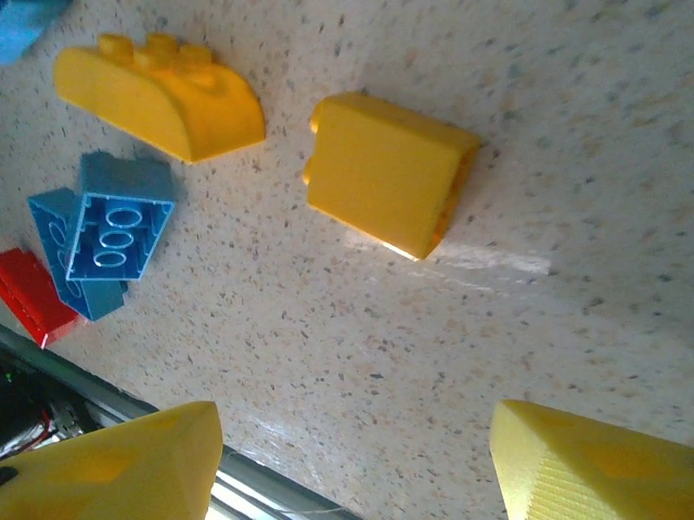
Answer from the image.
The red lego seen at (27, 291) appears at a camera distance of 281 mm.
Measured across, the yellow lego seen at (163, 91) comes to 33 mm.
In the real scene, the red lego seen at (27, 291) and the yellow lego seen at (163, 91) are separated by 244 mm, point to point.
